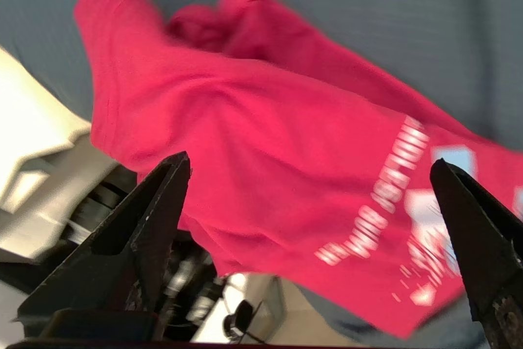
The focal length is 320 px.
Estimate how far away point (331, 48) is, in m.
0.209
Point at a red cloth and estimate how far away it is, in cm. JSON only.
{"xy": [227, 84], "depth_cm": 17.8}
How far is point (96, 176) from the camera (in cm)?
58.8
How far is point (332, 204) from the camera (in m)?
0.190
